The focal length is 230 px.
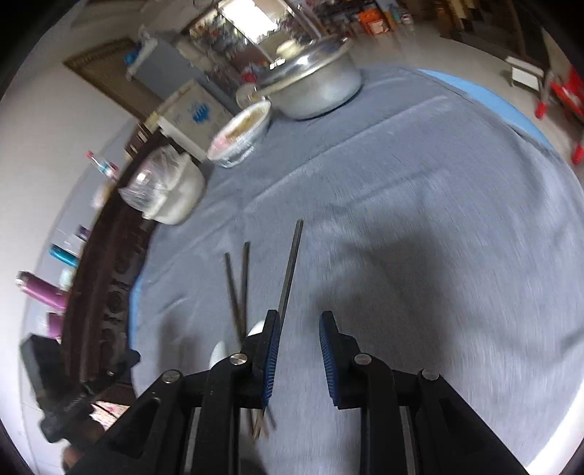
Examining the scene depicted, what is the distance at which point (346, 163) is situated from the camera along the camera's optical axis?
10.19 inches

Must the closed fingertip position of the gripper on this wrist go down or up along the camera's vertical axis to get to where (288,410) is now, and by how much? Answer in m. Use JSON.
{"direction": "down", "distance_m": 0.106}

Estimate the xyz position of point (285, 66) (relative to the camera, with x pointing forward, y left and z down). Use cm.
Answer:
(26.9, 1.6, -31.4)

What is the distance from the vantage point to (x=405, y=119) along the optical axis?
0.767 feet

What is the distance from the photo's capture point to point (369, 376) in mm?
67

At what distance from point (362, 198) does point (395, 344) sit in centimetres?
14.8

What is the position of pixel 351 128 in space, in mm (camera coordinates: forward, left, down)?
(285, -82, -191)

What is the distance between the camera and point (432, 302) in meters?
0.15

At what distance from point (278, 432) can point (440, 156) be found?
0.33 m

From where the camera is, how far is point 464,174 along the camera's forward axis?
0.17m

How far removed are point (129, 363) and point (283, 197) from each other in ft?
0.93

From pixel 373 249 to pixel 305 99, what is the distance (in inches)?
11.11

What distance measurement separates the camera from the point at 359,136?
0.875ft

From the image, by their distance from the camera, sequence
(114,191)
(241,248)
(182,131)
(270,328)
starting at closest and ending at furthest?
1. (270,328)
2. (241,248)
3. (114,191)
4. (182,131)

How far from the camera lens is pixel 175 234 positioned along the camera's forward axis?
18.79 inches

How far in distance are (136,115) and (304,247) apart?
269.4 cm

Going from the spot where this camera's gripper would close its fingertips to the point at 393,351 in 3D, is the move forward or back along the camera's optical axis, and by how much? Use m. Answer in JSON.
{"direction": "forward", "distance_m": 0.022}

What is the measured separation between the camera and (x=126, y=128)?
58.57 inches

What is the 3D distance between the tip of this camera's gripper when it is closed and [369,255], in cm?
10.2

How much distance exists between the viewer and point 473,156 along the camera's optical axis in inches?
6.44

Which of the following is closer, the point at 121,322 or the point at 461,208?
the point at 461,208

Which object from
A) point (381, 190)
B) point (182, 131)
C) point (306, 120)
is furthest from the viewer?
point (182, 131)

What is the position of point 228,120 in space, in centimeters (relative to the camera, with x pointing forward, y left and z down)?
(202.9, 72.9, -148.8)

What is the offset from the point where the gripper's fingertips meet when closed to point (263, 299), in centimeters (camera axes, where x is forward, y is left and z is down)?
(11.5, 3.6, 1.0)

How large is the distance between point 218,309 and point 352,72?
43.5cm

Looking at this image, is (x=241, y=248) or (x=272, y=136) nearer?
(x=241, y=248)

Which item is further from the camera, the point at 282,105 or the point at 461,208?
the point at 282,105
